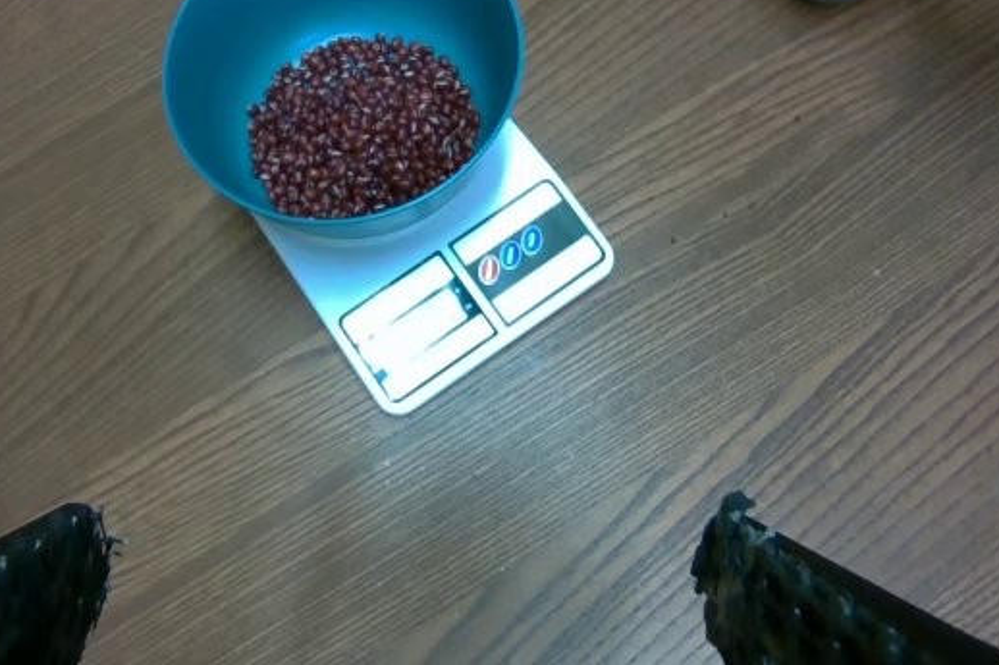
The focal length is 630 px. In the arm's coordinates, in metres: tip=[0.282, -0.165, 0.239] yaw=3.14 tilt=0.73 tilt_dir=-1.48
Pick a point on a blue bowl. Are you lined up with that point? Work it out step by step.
Blue bowl: at (257, 16)
Going straight down, the gripper lands at: (448, 506)
Gap right in the image: about -0.097 m
Gap up in the image: about 0.252 m
Image right, in the arm's axes = (cos(yaw), sin(yaw)) = (cos(3.14), sin(3.14)) = (-1.000, 0.002)
Image up, in the arm's axes = (-sin(yaw), cos(yaw)) = (-0.002, -1.000)
Move = gap right * image right + gap up * image up = -0.097 * (-1.000, 0.002) + 0.252 * (-0.002, -1.000) = (0.096, -0.252) m
Target = tip + move = (0.282, -0.165) + (0.096, -0.252) = (0.378, -0.417) m
Distance to move = sqrt(0.096^2 + (-0.252)^2) = 0.270 m
Lined up (within 0.02 m)? 0.270 >= 0.02, so no
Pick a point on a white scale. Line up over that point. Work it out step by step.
White scale: at (432, 292)
Going straight down, the gripper lands at: (448, 506)
Gap right in the image: about -0.007 m
Gap up in the image: about 0.113 m
Image right, in the arm's axes = (cos(yaw), sin(yaw)) = (cos(3.14), sin(3.14)) = (-1.000, 0.002)
Image up, in the arm's axes = (-sin(yaw), cos(yaw)) = (-0.002, -1.000)
Move = gap right * image right + gap up * image up = -0.007 * (-1.000, 0.002) + 0.113 * (-0.002, -1.000) = (0.007, -0.113) m
Target = tip + move = (0.282, -0.165) + (0.007, -0.113) = (0.289, -0.278) m
Distance to move = sqrt(0.007^2 + (-0.113)^2) = 0.113 m
Lined up to begin with (within 0.02 m)? 0.113 >= 0.02, so no
